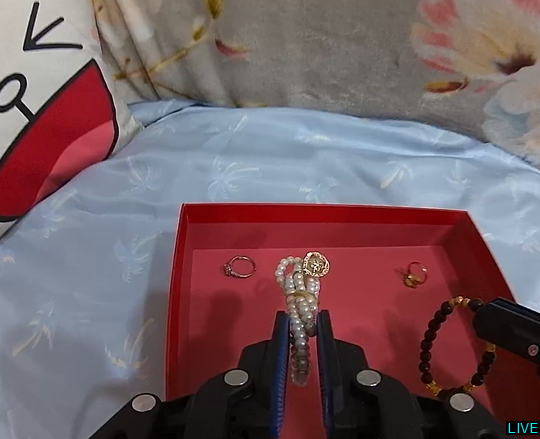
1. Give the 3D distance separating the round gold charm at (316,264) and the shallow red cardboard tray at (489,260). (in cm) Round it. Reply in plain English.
Measured point to point, the round gold charm at (316,264) and the shallow red cardboard tray at (489,260) are 17 centimeters apart.
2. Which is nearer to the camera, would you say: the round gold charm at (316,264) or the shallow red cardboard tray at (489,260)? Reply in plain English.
From the camera's viewpoint, the closer of the round gold charm at (316,264) and the shallow red cardboard tray at (489,260) is the round gold charm.
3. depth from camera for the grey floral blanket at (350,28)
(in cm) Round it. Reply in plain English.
The depth of the grey floral blanket at (350,28) is 27 centimeters.
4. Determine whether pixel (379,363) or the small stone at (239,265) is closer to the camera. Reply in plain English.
Measured from the camera, the closer of pixel (379,363) and the small stone at (239,265) is pixel (379,363).
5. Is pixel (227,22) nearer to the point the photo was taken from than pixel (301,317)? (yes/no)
No.
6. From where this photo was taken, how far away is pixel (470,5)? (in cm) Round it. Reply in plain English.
Pixel (470,5) appears at a camera distance of 20 centimeters.
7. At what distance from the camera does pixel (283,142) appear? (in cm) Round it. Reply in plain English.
The distance between the lens and pixel (283,142) is 32 centimeters.
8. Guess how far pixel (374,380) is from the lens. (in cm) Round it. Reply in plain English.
The range from the camera to pixel (374,380) is 7 centimeters.
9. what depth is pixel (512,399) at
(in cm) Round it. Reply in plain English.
The depth at pixel (512,399) is 15 centimeters.
